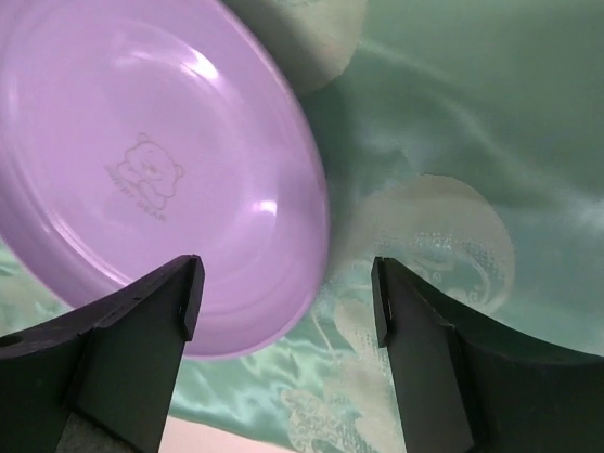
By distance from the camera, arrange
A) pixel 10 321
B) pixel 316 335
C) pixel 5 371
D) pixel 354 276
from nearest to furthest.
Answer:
pixel 5 371, pixel 354 276, pixel 316 335, pixel 10 321

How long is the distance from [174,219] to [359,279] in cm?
9.6

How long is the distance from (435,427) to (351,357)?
128mm

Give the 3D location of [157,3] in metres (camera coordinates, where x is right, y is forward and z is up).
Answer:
(-0.054, 0.155, 0.083)

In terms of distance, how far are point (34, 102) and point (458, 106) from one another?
19.5 cm

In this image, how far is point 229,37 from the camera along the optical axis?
149 mm

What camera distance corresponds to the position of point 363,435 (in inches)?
8.91

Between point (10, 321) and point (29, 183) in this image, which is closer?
point (29, 183)

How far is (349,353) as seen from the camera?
213mm

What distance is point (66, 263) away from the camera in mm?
250

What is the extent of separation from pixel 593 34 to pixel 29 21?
0.214 m

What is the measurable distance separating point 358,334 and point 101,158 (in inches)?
6.02

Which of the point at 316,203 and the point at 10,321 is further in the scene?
the point at 10,321

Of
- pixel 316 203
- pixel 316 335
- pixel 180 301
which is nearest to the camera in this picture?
pixel 180 301

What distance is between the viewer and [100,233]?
0.236m

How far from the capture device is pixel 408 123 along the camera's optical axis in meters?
0.152

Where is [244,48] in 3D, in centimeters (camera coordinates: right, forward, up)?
(-2.0, 14.9, 6.3)

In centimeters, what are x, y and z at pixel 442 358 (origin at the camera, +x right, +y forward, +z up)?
(2.7, 8.2, -2.5)

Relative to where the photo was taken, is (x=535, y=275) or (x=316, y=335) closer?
(x=535, y=275)

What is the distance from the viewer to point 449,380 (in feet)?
0.258

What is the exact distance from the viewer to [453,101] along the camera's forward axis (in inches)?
5.67

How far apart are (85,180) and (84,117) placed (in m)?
0.036

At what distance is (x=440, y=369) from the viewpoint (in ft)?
0.272
